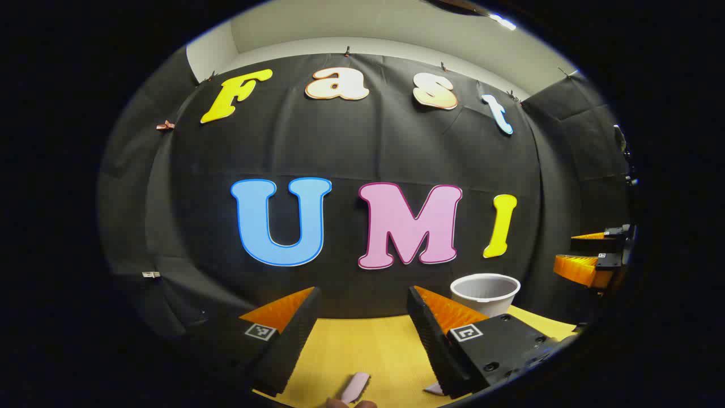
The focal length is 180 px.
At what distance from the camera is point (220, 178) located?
47.8 centimetres

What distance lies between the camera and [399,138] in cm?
57.2

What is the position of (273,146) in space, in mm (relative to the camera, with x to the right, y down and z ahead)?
(-290, -227, 508)

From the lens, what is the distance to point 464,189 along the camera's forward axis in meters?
0.612

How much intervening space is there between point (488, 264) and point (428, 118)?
74.5cm

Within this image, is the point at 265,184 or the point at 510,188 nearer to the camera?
the point at 265,184

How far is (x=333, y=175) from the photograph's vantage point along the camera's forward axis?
1.784 feet

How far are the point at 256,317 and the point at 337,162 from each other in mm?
524

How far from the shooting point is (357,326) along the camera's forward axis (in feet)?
1.803

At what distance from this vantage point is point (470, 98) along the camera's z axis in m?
0.621

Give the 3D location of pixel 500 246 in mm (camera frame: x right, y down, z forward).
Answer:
(633, 199, 641)

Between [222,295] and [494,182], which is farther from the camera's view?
[494,182]

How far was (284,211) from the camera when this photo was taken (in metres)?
0.514

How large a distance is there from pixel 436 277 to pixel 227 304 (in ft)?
2.759

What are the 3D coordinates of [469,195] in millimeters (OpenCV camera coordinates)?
(412, -56, 614)

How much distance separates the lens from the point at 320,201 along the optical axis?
0.533 meters

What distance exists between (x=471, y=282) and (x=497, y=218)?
1.136ft

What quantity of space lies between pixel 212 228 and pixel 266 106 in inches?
21.16

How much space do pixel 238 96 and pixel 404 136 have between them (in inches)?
27.98

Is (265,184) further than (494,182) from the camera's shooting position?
No

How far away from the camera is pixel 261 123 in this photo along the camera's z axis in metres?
0.500
